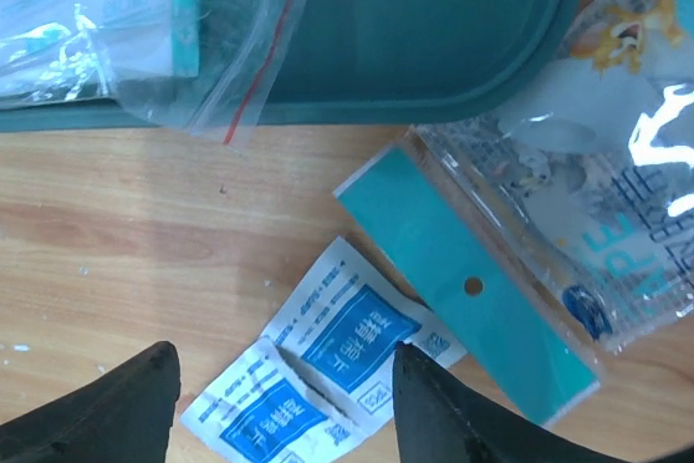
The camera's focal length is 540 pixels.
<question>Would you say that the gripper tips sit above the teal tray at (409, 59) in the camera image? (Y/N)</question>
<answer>N</answer>
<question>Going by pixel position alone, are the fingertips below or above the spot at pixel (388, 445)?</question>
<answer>above</answer>
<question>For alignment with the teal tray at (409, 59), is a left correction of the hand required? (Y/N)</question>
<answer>N</answer>
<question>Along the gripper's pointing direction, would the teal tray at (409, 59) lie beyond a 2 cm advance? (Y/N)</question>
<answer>Y</answer>
